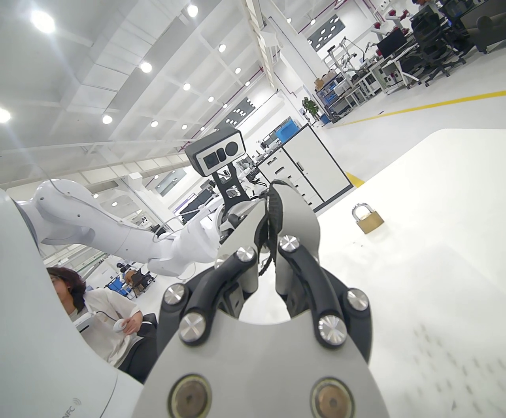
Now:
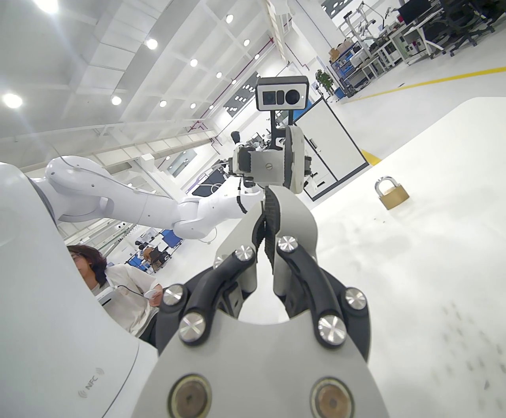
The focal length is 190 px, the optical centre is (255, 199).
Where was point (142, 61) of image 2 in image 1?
[135, 83]
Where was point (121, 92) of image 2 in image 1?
[113, 111]
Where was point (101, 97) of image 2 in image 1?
[92, 116]
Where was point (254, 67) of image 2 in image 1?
[245, 93]
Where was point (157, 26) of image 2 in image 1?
[152, 51]
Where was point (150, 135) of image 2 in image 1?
[139, 154]
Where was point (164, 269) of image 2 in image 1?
[146, 294]
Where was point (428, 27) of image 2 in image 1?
[404, 60]
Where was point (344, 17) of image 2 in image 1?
[328, 51]
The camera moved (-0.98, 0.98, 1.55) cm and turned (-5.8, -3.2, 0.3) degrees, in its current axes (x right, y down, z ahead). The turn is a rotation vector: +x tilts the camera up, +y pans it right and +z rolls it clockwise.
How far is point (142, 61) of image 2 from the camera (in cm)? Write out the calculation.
In image 1: (135, 83)
Lens distortion: too large to triangulate
Depth by eye ~ 349.4 cm
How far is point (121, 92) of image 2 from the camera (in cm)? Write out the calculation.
In image 1: (113, 111)
Lens distortion: too large to triangulate
Depth by eye ~ 373.4 cm
